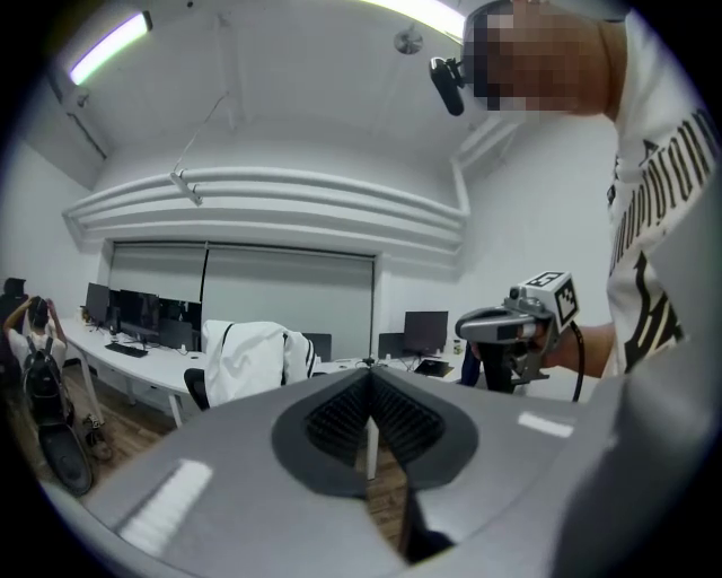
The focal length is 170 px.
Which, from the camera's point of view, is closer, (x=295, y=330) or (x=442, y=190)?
(x=295, y=330)

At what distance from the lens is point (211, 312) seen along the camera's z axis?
128.9cm

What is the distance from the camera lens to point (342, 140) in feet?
5.027

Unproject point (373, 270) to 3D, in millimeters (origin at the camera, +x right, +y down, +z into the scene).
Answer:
(117, -181, 1791)

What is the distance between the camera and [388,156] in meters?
1.685

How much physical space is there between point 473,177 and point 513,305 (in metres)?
2.214

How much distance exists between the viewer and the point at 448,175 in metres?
1.964

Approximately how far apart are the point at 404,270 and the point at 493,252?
93.8 cm

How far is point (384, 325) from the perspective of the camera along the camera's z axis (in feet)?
5.157

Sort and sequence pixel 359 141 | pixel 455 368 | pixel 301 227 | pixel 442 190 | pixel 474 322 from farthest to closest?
1. pixel 442 190
2. pixel 359 141
3. pixel 301 227
4. pixel 455 368
5. pixel 474 322

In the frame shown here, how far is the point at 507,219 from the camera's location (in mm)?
1282

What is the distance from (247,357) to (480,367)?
48.84 inches

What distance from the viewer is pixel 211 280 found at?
4.294ft

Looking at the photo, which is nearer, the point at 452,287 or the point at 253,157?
the point at 253,157

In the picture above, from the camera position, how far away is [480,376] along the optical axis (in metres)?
0.951

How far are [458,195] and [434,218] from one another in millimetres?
342

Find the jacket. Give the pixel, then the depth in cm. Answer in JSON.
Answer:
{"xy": [254, 356], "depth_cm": 34.4}

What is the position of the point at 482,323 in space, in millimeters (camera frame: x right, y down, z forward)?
(154, 47, 191)
